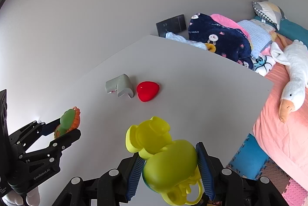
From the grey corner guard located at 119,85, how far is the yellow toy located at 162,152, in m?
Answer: Straight line: 0.22 m.
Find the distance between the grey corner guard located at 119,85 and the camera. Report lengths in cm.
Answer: Roughly 27 cm.
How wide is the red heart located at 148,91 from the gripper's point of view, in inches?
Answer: It's about 2 in across.
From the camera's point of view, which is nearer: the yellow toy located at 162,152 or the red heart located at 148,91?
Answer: the yellow toy
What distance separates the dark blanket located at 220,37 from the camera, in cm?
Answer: 44 cm, roughly.
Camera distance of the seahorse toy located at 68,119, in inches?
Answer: Depth: 6 in.
